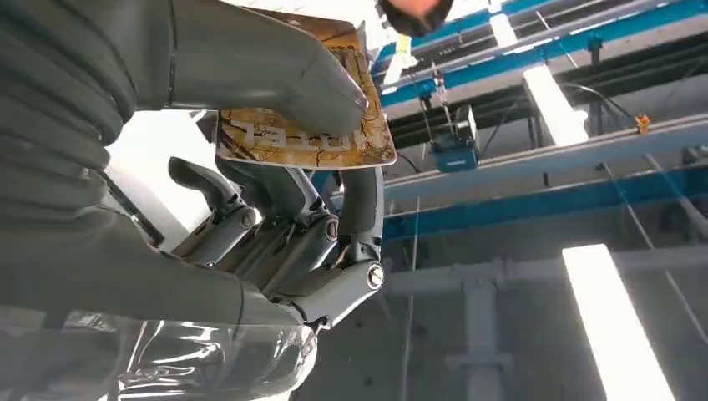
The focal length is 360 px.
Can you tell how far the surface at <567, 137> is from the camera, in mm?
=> 2460 millimeters
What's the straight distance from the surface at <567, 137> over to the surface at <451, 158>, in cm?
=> 85.2 centimeters
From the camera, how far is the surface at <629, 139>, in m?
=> 2.147 meters
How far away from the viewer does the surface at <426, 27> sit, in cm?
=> 82.7 centimeters
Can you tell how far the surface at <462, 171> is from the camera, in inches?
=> 98.9 inches
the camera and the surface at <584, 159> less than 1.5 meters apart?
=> No
